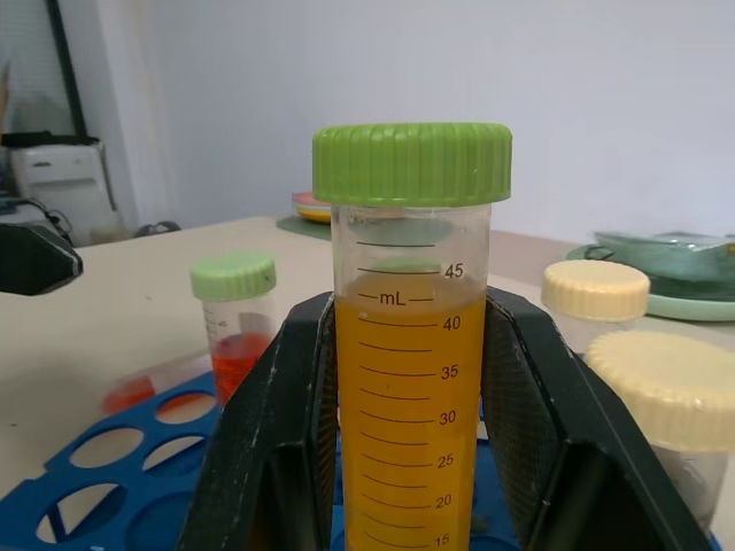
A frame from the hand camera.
width of the green cap at 442,163?
12 millimeters
Tell me how long the green cap at 442,163 is, end to end.
32 millimeters
the depth at the green cap at 442,163?
66 millimeters
